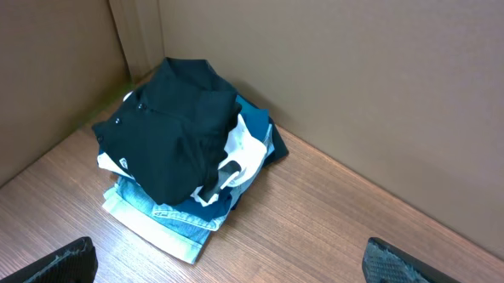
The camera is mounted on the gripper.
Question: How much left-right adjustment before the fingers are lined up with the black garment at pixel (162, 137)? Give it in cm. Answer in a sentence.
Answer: Lining my fingers up with the black garment at pixel (162, 137) takes a sideways move of 9.8cm to the left.

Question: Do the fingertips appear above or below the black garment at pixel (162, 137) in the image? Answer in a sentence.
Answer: The fingertips appear below the black garment at pixel (162, 137) in the image.

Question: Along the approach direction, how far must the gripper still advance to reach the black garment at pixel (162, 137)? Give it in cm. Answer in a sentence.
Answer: Counting only the direction the gripper points, the black garment at pixel (162, 137) is ahead of the jaw tips by 28.6cm.

